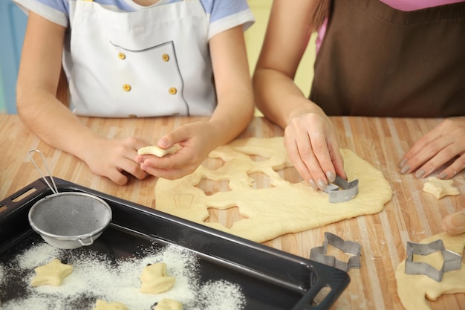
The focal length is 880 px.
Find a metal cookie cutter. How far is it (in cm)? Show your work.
Location: (427, 267)
Edges: (406, 258), (461, 262)
Span in pixels = sqrt((461 - 406)^2 + (262 - 258)^2) = 55 px
Physical span ≈ 6.8 cm
Depth = focal length * physical span / span in pixels = 880 * 6.8 / 55 = 108.8 cm
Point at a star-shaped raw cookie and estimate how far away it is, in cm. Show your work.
Location: (51, 273)
Edges: (30, 282), (72, 266)
Span in pixels = sqrt((72 - 30)^2 + (282 - 266)^2) = 45 px
Physical span ≈ 5.3 cm
Depth = focal length * physical span / span in pixels = 880 * 5.3 / 45 = 103.6 cm
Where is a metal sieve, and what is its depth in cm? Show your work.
Location: (68, 215)
Edges: (38, 201), (101, 233)
Span in pixels = sqrt((101 - 38)^2 + (233 - 201)^2) = 71 px
Physical span ≈ 8.9 cm
Depth = focal length * physical span / span in pixels = 880 * 8.9 / 71 = 110.3 cm
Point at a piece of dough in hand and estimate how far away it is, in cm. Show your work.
Location: (158, 150)
Edges: (137, 152), (180, 148)
Span in pixels = sqrt((180 - 137)^2 + (152 - 148)^2) = 43 px
Physical span ≈ 5.8 cm
Depth = focal length * physical span / span in pixels = 880 * 5.8 / 43 = 118.7 cm
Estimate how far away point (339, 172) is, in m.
1.265
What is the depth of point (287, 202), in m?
1.226
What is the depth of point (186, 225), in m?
1.090
